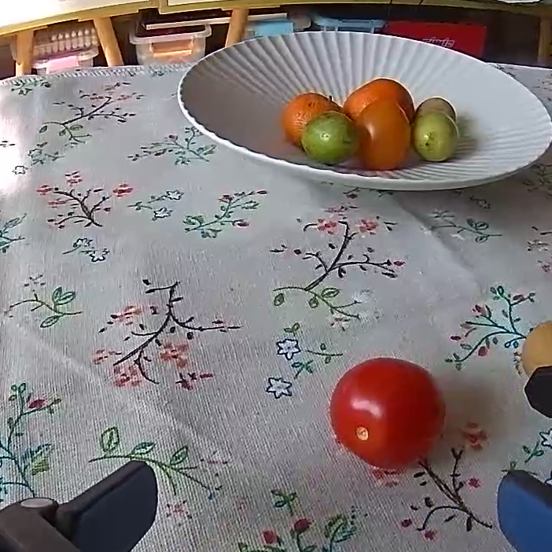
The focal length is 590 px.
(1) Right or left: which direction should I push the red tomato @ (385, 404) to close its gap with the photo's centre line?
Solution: left
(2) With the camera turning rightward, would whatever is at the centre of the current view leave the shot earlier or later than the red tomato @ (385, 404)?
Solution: earlier
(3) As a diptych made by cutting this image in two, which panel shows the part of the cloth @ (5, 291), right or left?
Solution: left
